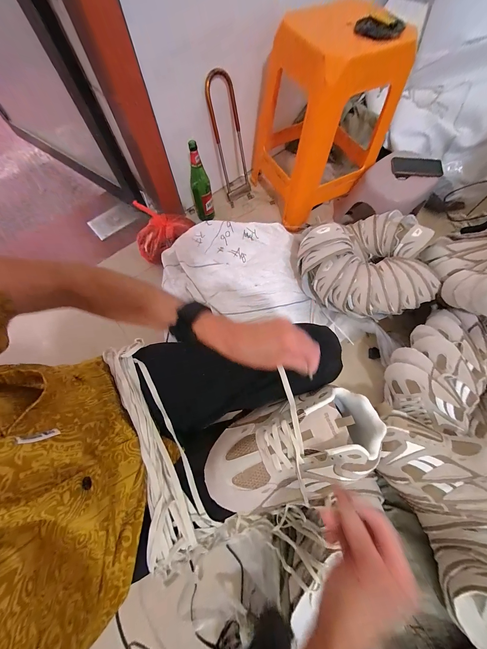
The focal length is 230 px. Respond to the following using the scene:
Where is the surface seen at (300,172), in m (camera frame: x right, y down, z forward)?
(0.191, -0.506, 0.752)

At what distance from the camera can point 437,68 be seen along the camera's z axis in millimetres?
821

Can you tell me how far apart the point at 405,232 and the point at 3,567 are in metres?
0.93

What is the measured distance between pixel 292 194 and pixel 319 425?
802 mm

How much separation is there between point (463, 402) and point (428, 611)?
420 mm

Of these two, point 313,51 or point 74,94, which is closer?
point 74,94

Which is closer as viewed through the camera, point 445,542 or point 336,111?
point 445,542

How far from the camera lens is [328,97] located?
1.887 feet

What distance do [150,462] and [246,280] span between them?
1.777 feet

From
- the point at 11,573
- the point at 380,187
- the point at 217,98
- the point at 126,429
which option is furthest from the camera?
the point at 380,187

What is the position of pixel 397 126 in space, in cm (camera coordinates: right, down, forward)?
(61.8, -79.7, 91.0)

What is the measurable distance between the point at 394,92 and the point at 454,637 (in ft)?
4.19

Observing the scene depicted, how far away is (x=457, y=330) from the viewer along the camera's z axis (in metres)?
0.60

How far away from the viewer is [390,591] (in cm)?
18.4

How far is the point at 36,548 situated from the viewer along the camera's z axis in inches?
7.23

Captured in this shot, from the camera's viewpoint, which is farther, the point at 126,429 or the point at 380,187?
the point at 380,187

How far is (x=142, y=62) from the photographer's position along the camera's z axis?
416mm

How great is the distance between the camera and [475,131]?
88.1 cm

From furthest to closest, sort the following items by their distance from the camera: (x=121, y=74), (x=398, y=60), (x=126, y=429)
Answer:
(x=398, y=60) → (x=121, y=74) → (x=126, y=429)

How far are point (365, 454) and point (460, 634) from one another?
493mm

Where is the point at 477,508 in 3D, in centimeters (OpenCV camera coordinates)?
(44.3, 34.9, 42.8)

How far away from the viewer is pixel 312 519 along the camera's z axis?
0.51 metres

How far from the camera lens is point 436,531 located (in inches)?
18.20
